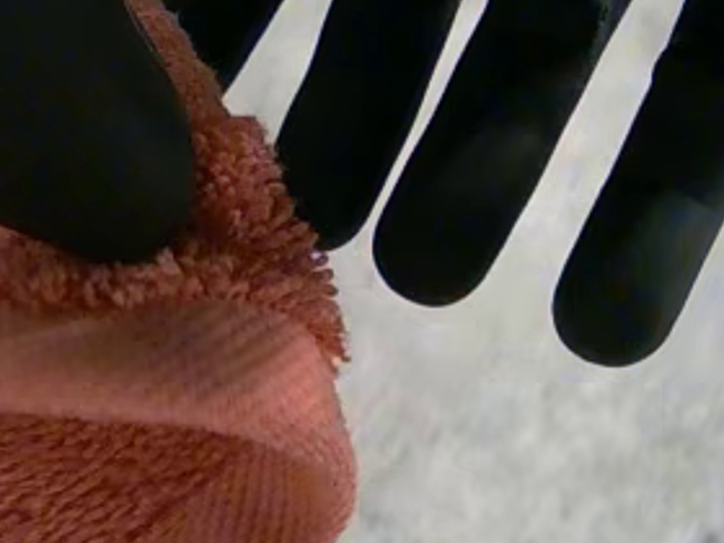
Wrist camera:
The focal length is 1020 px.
**Question:** Which of these two is further from the camera: point column 257, row 96, point column 608, row 109?
**Answer:** point column 608, row 109

**Question:** Estimate the camera's range to point column 660, row 505. Measure in centimeters. Digits only.
**Answer:** 66

**Question:** How far away does point column 293, row 40 sit from the point where this was shot? Measure in centimeters. Digits only.
**Answer:** 73

